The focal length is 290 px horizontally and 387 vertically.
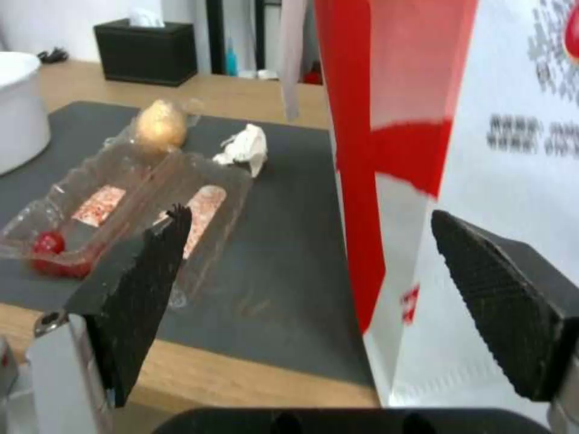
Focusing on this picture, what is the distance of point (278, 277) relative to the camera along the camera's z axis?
31.6cm

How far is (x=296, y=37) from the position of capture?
8.46 inches

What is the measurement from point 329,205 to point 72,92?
0.657 metres

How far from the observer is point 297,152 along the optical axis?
0.509 m

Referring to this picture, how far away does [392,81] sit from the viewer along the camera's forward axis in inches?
6.27

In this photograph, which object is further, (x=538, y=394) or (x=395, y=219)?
(x=395, y=219)

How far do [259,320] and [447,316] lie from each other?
0.162 meters

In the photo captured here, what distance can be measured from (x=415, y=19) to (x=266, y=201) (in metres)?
0.287

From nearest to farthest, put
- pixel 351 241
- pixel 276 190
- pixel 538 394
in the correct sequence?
pixel 538 394 < pixel 351 241 < pixel 276 190

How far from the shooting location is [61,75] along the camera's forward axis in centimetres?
76.9

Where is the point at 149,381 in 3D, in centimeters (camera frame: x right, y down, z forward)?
(-11.6, 10.5, 24.1)

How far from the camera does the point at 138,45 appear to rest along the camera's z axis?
0.704 m

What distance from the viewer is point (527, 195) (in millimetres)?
150

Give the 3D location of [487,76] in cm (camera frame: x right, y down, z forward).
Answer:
(9.2, -4.7, 13.6)

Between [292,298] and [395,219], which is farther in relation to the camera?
[292,298]

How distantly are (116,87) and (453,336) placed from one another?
0.804 m

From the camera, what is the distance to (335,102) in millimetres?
211

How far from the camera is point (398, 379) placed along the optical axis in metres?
0.213

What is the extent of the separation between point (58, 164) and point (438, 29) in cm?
53.5

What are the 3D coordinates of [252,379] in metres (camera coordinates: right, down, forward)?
(-0.031, 0.105, 0.245)

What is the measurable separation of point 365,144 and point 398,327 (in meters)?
0.095

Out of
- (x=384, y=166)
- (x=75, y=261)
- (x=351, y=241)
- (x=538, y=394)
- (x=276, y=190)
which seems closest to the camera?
(x=538, y=394)

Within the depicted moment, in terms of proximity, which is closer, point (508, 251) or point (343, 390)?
point (508, 251)
